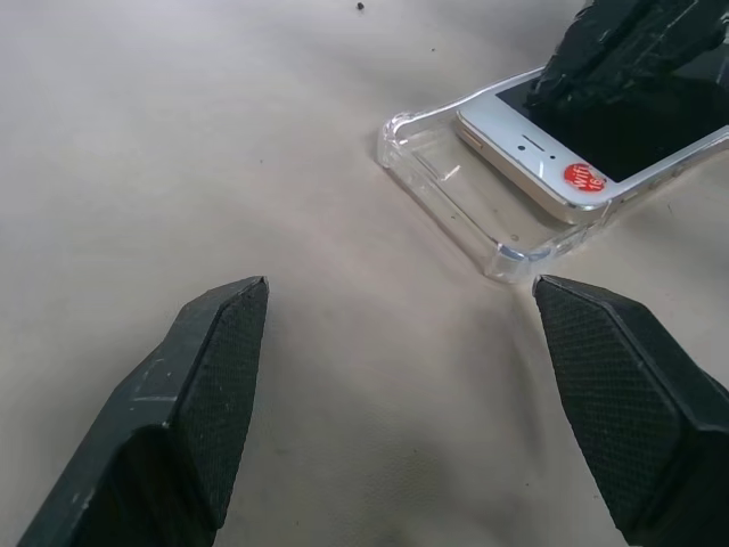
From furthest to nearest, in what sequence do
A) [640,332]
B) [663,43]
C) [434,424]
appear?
[663,43] > [434,424] > [640,332]

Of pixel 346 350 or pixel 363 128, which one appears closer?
pixel 346 350

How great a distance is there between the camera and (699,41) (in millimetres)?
124

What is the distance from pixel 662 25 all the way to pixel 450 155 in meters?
0.066

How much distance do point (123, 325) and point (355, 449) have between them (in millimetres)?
59

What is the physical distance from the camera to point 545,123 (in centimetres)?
13.2

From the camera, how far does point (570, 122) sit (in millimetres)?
133

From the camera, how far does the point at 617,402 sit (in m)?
0.069

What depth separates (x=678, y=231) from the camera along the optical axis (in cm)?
13.2

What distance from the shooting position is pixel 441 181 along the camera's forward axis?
132mm

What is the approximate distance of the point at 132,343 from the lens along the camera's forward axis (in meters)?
0.099

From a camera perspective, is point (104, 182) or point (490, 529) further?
point (104, 182)

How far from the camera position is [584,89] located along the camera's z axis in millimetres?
132

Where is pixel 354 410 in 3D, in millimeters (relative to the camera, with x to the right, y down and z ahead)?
(-2, 29, 95)

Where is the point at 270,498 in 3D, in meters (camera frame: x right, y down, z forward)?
(-0.018, 0.042, 0.085)

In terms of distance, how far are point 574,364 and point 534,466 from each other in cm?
2.3

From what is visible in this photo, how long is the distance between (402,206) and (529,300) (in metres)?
0.044

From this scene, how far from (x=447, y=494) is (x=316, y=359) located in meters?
0.038

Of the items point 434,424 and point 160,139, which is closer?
point 434,424

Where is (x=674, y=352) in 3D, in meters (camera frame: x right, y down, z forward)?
(0.046, 0.011, 0.065)

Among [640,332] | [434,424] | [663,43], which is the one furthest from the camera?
[663,43]

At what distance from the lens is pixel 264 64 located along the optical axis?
16.3 centimetres

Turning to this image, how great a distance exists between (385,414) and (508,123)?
3.59 inches
